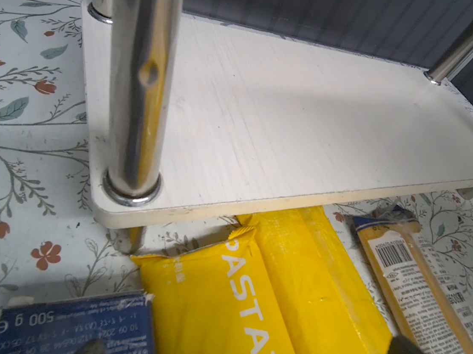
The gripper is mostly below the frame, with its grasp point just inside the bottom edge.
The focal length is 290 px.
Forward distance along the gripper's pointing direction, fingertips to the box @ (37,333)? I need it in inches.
1.0 inches

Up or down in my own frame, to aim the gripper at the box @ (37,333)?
down

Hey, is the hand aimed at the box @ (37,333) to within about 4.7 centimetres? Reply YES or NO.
NO

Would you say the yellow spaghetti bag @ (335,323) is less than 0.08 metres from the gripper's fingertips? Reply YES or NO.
NO

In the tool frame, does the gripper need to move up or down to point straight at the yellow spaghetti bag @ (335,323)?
down

